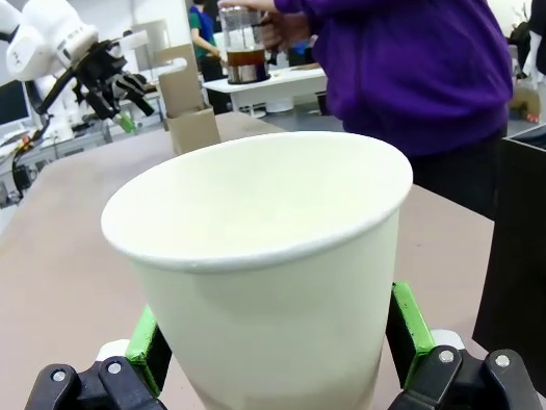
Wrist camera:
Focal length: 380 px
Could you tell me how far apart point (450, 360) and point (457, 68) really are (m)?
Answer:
0.507 m.
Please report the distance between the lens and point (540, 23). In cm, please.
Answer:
169.2 cm.
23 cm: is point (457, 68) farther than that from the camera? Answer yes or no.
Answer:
Yes.
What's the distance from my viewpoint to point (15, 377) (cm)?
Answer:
24.3 cm.
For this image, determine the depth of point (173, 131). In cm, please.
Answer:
68.6 cm.
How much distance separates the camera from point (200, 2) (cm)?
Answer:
399.2 cm.
